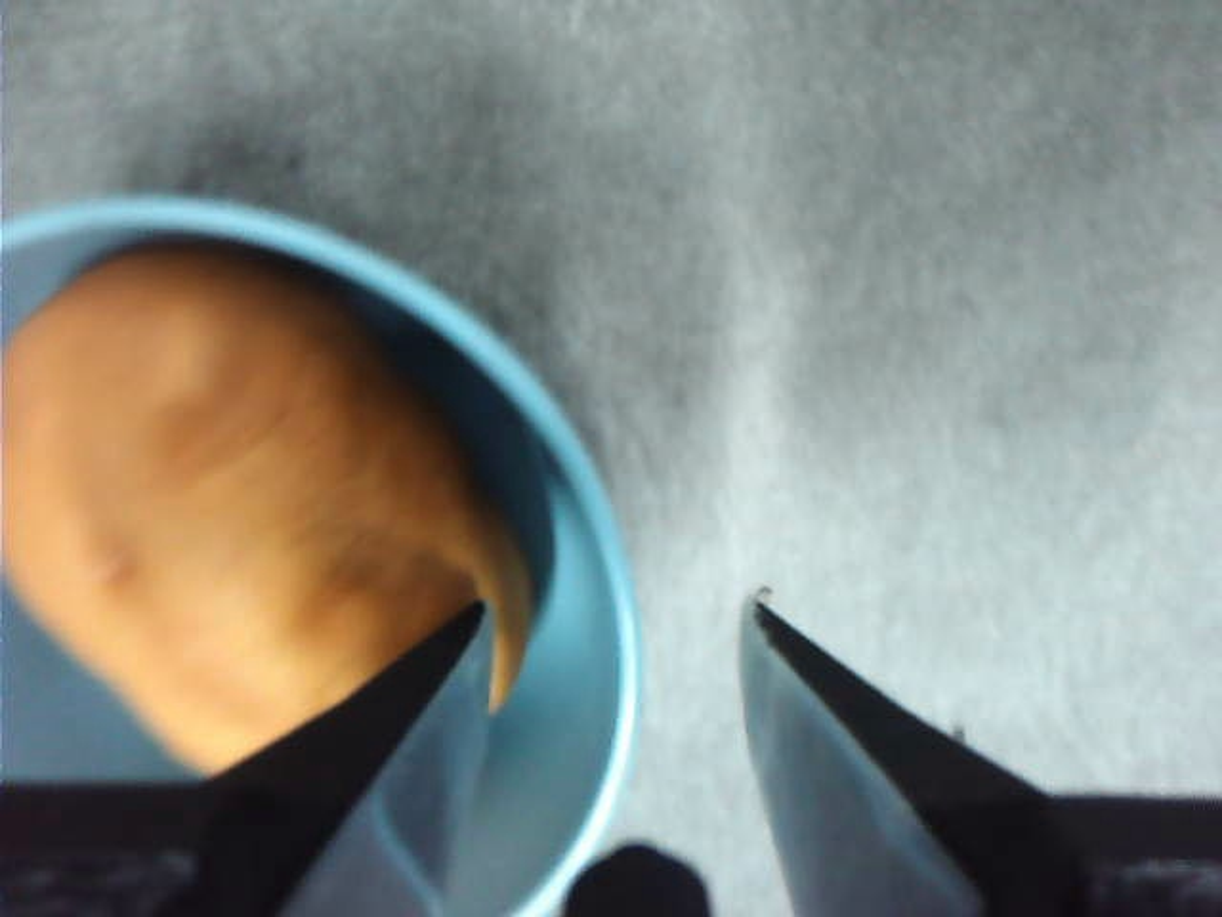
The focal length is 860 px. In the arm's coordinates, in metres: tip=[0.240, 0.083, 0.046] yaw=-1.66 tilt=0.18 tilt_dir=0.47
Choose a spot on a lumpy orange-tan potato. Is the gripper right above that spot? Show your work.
Lumpy orange-tan potato: at (243, 516)
Spot straight below the gripper: (625, 621)
Error right in the picture ≈ -0.049 m
Error up in the picture ≈ 0.022 m
Picture right, in the arm's axes = (cos(yaw), sin(yaw)) = (cos(-1.66), sin(-1.66)) = (-0.089, -0.996)
Picture up, in the arm's axes = (-sin(yaw), cos(yaw)) = (0.996, -0.089)
Move = error right × picture right + error up × picture up = -0.049 × (-0.089, -0.996) + 0.022 × (0.996, -0.089) = (0.026, 0.047) m
Target = tip + move = (0.240, 0.083) + (0.026, 0.047) = (0.266, 0.130) m
Length of the move = √(0.026² + 0.047²) = 0.054 m
Lined up (within 0.02 m)? 0.054 ≥ 0.02, so no
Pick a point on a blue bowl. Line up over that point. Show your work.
Blue bowl: at (566, 726)
Spot straight below the gripper: (625, 621)
Error right in the picture ≈ -0.011 m
Error up in the picture ≈ -0.022 m
Picture right, in the arm's axes = (cos(yaw), sin(yaw)) = (cos(-1.66), sin(-1.66)) = (-0.089, -0.996)
Picture up, in the arm's axes = (-sin(yaw), cos(yaw)) = (0.996, -0.089)
Move = error right × picture right + error up × picture up = -0.011 × (-0.089, -0.996) + (-0.022) × (0.996, -0.089) = (-0.021, 0.013) m
Target = tip + move = (0.240, 0.083) + (-0.021, 0.013) = (0.219, 0.096) m
Length of the move = √((-0.021)² + 0.013²) = 0.025 m
Lined up to begin with (within 0.02 m)? 0.025 ≥ 0.02, so no
